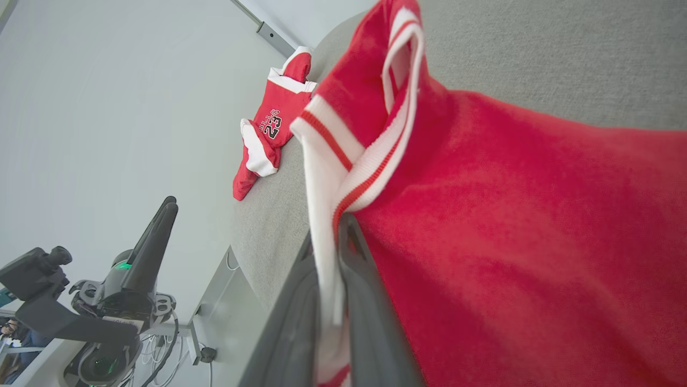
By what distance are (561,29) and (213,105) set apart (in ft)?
3.06

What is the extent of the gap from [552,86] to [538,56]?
31mm

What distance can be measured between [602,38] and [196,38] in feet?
3.19

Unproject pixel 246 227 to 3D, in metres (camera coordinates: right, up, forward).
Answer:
(-0.161, -0.060, 0.445)

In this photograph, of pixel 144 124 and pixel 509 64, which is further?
pixel 144 124

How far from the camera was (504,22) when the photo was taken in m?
0.21

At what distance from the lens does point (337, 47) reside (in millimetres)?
470

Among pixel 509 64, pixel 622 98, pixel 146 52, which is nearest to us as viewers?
pixel 622 98

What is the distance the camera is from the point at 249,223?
433mm

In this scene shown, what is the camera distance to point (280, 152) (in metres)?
0.41

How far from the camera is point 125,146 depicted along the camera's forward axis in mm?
752

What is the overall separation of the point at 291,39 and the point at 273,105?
0.61 meters

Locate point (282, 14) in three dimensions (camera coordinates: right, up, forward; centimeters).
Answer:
(-19.1, 56.7, 83.0)

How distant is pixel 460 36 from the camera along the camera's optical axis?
0.24 metres

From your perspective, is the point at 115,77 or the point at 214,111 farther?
the point at 214,111

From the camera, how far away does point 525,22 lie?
0.20m

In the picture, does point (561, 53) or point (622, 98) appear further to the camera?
point (561, 53)

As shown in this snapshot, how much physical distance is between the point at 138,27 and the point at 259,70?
34.7 centimetres

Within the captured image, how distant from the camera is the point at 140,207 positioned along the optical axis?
80.9 cm

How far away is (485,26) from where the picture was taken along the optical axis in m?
0.22

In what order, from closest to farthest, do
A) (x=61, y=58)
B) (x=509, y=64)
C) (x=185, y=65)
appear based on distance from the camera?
(x=509, y=64) → (x=61, y=58) → (x=185, y=65)

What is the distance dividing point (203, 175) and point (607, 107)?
0.97m

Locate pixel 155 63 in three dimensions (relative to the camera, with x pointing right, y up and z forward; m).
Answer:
(-0.541, 0.373, 0.749)
